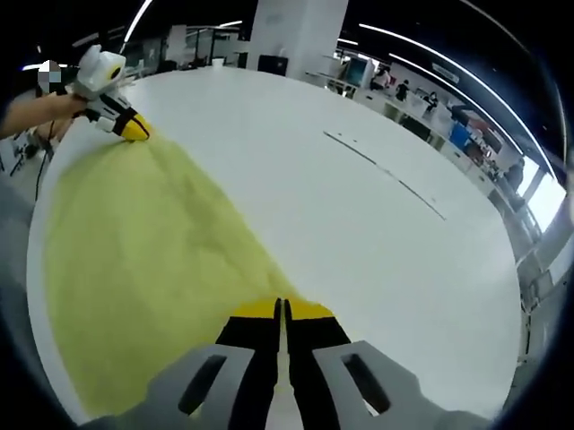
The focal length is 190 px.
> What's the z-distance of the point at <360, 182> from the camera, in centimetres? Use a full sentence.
The point at <360, 182> is at a depth of 25.4 centimetres.
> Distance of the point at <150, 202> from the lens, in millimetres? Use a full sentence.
The point at <150, 202> lies at roughly 154 millimetres from the camera.
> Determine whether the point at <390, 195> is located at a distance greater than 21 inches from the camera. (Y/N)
N
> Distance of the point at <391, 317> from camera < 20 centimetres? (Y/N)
Y
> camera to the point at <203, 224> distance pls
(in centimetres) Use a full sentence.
From the lens, the point at <203, 224> is about 14.8 centimetres away.
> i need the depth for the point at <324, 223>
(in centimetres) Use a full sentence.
The camera sees the point at <324, 223> at a depth of 18.8 centimetres.
